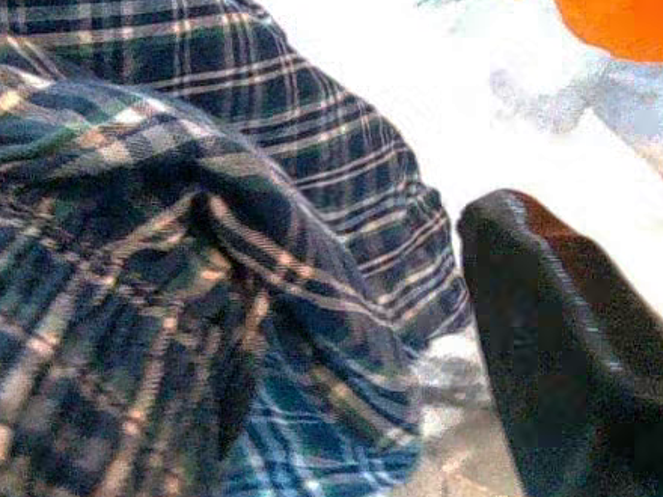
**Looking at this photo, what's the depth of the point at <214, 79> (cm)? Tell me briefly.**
From the lens, the point at <214, 79> is about 14.4 centimeters away.

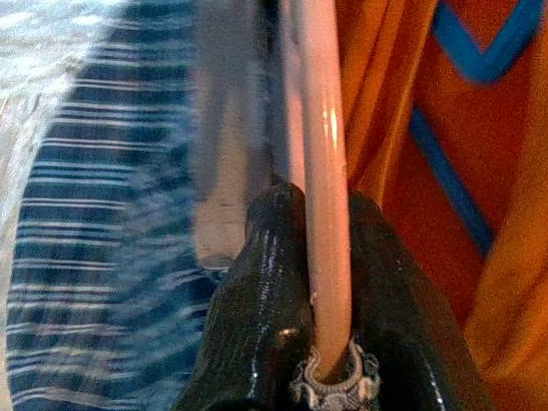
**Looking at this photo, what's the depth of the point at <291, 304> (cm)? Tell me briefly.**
From the lens, the point at <291, 304> is about 6.0 centimeters away.

